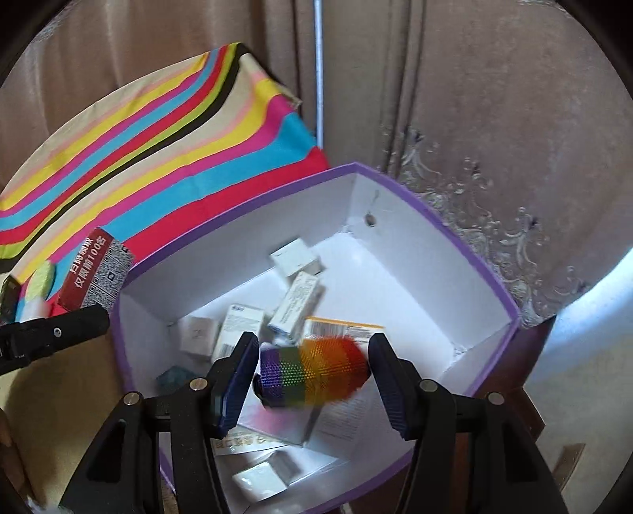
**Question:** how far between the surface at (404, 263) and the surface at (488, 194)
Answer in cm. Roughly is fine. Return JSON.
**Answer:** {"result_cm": 64}

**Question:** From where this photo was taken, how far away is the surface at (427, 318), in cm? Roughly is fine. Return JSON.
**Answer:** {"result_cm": 27}

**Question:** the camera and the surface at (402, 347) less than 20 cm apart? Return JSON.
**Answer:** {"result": false}

